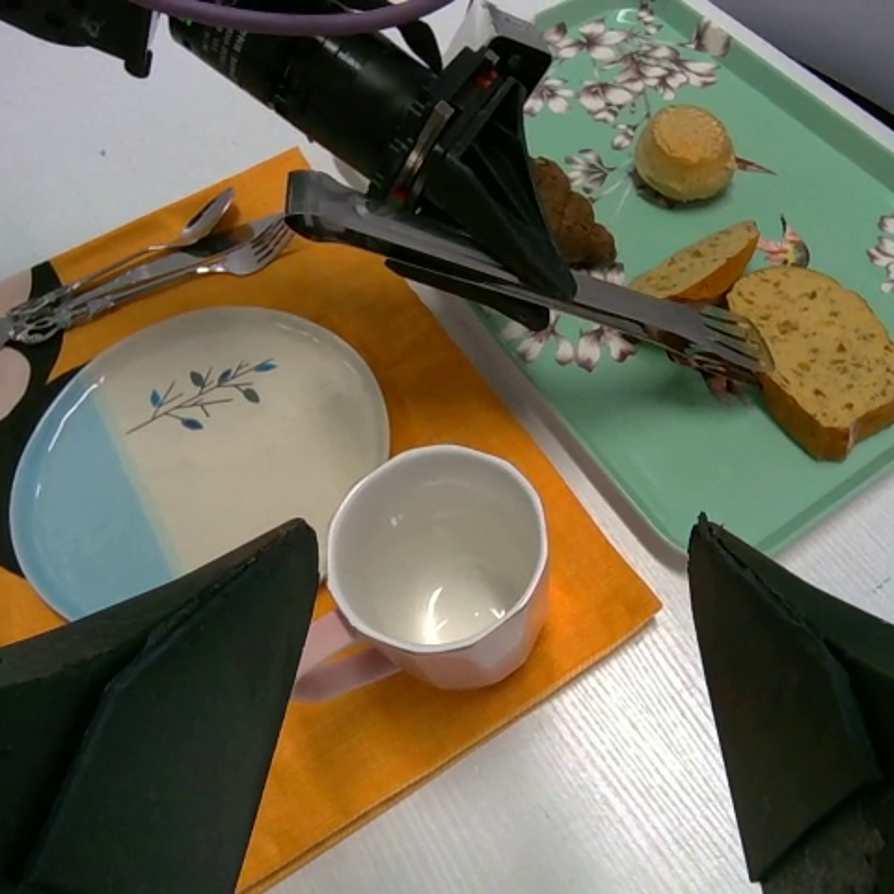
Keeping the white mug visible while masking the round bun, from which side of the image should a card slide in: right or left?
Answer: Right.
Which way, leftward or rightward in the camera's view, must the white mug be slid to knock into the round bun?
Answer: Rightward.
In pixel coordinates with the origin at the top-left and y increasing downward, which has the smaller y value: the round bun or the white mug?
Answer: The round bun.
